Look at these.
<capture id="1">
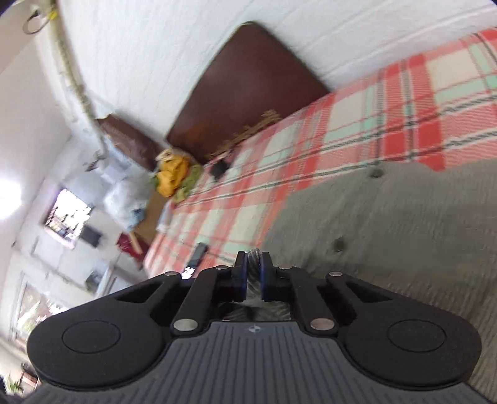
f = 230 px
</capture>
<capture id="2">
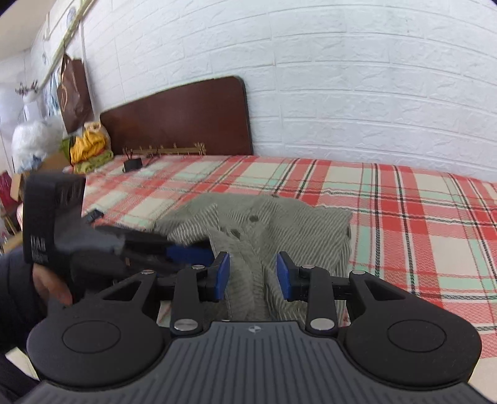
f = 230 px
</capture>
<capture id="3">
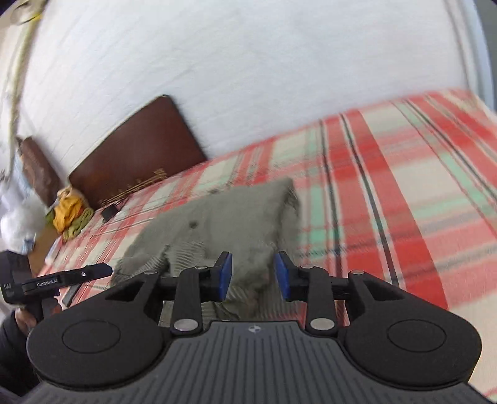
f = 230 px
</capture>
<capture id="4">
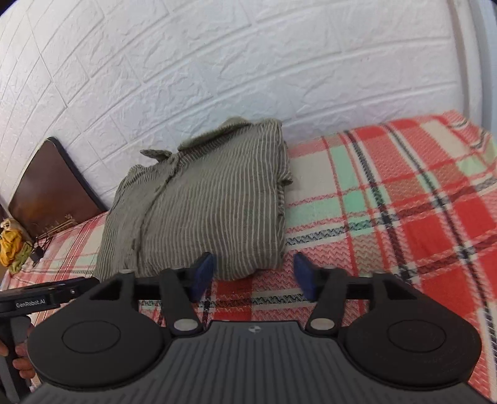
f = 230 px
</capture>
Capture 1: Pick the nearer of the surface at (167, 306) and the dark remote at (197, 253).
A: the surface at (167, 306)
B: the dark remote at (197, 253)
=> A
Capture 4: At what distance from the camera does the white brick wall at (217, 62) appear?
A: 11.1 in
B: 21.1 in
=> A
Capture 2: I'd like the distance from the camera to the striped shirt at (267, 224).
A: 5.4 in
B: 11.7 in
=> B
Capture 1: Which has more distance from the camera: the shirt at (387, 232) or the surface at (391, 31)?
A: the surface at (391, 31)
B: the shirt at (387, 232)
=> A
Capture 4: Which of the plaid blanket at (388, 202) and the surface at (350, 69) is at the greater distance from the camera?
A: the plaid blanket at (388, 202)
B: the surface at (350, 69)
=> B
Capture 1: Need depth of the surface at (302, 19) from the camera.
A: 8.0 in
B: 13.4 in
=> B
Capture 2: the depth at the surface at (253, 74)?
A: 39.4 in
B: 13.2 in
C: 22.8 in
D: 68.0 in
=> C
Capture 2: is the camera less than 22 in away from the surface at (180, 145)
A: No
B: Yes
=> A
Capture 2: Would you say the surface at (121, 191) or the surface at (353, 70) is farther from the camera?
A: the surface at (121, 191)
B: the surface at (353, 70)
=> A
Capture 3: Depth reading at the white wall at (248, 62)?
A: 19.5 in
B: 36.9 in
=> A
